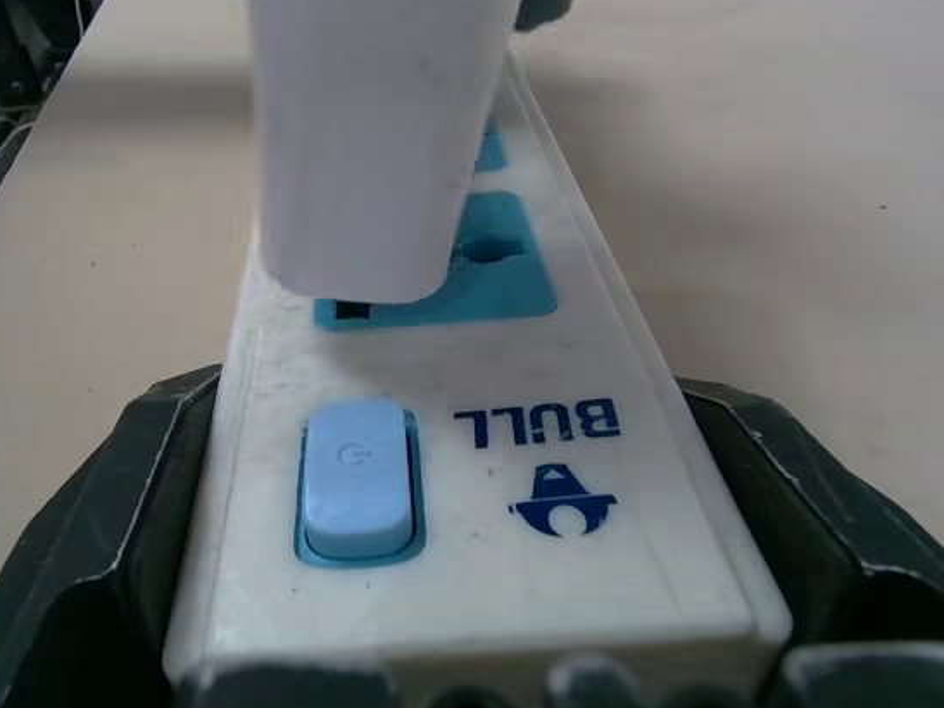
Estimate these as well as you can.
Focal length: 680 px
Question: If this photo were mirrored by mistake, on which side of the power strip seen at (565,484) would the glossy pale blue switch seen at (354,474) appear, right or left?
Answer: Right

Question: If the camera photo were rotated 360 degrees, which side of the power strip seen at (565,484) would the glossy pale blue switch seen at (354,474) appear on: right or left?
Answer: Left

